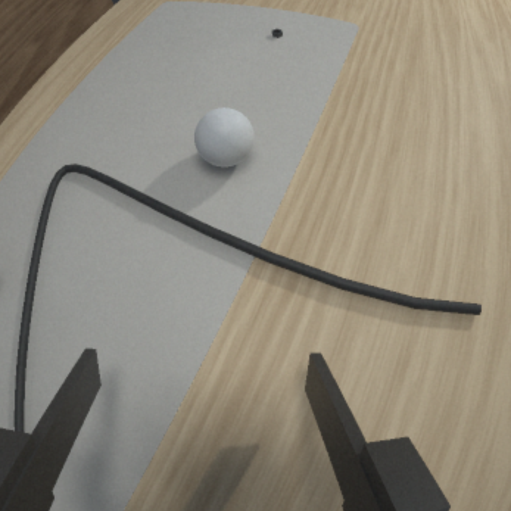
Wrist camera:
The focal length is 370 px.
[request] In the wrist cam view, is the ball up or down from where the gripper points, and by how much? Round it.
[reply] 11 cm up
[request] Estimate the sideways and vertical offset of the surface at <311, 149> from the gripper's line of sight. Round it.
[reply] 7 cm right, 10 cm up
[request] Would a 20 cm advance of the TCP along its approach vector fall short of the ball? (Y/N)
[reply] N
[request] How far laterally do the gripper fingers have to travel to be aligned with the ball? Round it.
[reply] 1 cm right
